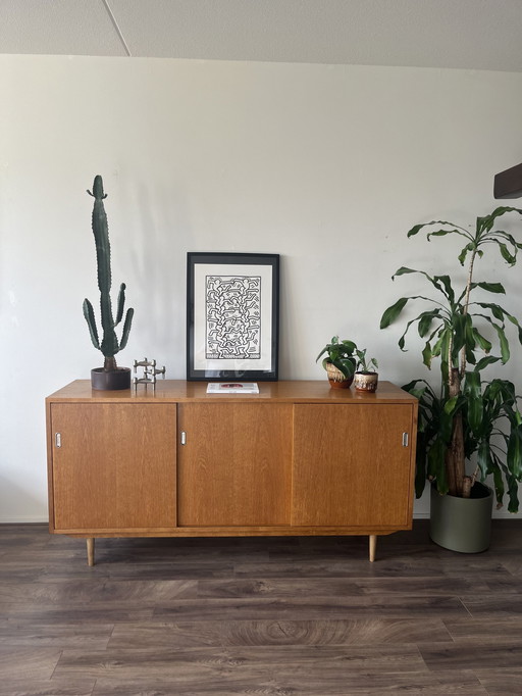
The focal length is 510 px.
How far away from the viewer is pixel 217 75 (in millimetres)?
2711

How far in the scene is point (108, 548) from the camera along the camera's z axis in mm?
2637

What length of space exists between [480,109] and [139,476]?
2617 millimetres

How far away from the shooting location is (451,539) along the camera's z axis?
8.60 feet

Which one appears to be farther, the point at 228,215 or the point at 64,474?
the point at 228,215

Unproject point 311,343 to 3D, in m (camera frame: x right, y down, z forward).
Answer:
(0.28, -0.03, 2.87)

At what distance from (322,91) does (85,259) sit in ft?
5.12

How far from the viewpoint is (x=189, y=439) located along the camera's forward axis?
2.38 m

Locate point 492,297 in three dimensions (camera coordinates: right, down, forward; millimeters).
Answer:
(1307, -284, 2900)

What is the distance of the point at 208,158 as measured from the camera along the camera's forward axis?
2.75 meters

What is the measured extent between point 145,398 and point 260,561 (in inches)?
38.8

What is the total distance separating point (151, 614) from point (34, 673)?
18.1 inches

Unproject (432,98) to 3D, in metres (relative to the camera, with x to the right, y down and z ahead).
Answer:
(0.93, -1.35, 2.79)

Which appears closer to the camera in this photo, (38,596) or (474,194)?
(38,596)

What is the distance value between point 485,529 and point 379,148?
2069mm

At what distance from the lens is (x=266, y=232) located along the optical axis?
2801mm

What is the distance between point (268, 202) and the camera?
9.14 ft

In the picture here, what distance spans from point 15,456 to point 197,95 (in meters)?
2.19

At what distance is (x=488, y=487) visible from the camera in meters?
2.79

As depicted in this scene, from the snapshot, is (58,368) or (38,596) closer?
(38,596)

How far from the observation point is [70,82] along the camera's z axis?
269 centimetres
